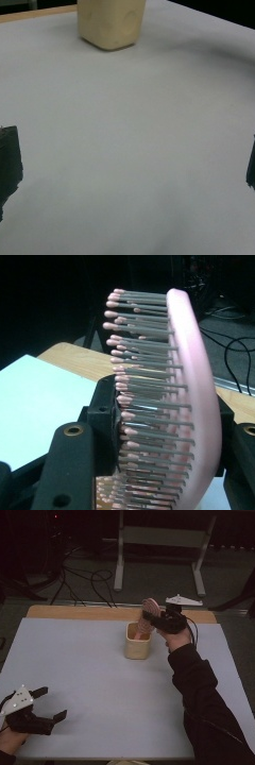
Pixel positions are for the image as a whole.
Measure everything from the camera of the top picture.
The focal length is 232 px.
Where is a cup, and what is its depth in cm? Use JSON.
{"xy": [111, 24], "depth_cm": 32.3}
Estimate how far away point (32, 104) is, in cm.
24.1
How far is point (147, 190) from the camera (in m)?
0.180
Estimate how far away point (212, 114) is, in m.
0.265
